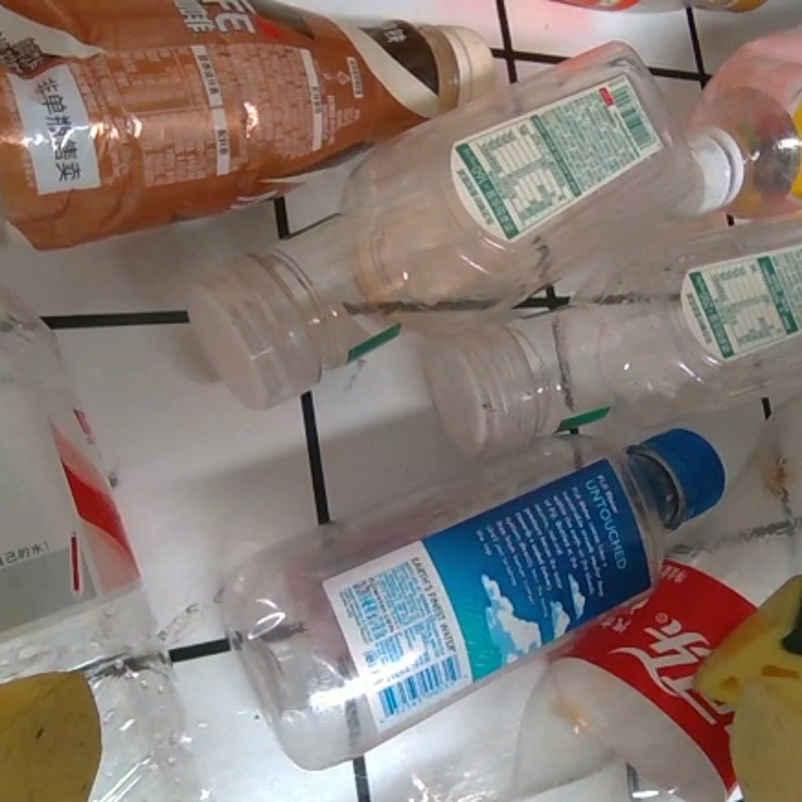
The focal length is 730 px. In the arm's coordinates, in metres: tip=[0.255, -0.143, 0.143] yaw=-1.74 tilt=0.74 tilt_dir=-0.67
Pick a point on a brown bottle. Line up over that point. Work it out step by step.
Brown bottle: at (186, 102)
Going straight down, the gripper lands at: (258, 642)
Error right in the image ≈ -0.026 m
Error up in the image ≈ 0.128 m
Image right, in the arm's axes = (cos(yaw), sin(yaw)) = (cos(-1.74), sin(-1.74)) = (-0.168, -0.986)
Image up, in the arm's axes = (-sin(yaw), cos(yaw)) = (0.986, -0.168)
Move = error right × image right + error up × image up = -0.026 × (-0.168, -0.986) + 0.128 × (0.986, -0.168) = (0.131, 0.004) m
Target = tip + move = (0.255, -0.143) + (0.131, 0.004) = (0.386, -0.139) m
Distance to move = √(0.131² + 0.004²) = 0.131 m
Already lined up (within 0.02 m)? 0.131 ≥ 0.02, so no
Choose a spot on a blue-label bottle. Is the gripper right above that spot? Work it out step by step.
Blue-label bottle: at (482, 598)
Going straight down, the gripper lands at: (258, 642)
Error right in the image ≈ 0.053 m
Error up in the image ≈ 0.010 m
Image right, in the arm's axes = (cos(yaw), sin(yaw)) = (cos(-1.74), sin(-1.74)) = (-0.168, -0.986)
Image up, in the arm's axes = (-sin(yaw), cos(yaw)) = (0.986, -0.168)
Move = error right × image right + error up × image up = 0.053 × (-0.168, -0.986) + 0.010 × (0.986, -0.168) = (0.001, -0.054) m
Target = tip + move = (0.255, -0.143) + (0.001, -0.054) = (0.256, -0.197) m
Distance to move = √(0.001² + (-0.054)²) = 0.054 m
Lined up (within 0.02 m)? 0.054 ≥ 0.02, so no
